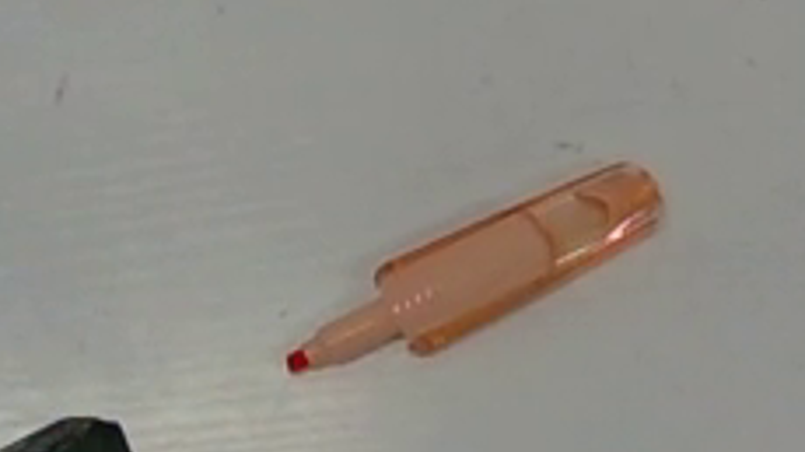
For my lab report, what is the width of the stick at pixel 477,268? About 2.7 cm, judging by the image.
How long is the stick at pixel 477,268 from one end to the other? It comes to about 11.6 cm.
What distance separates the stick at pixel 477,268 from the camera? 37.7 cm.
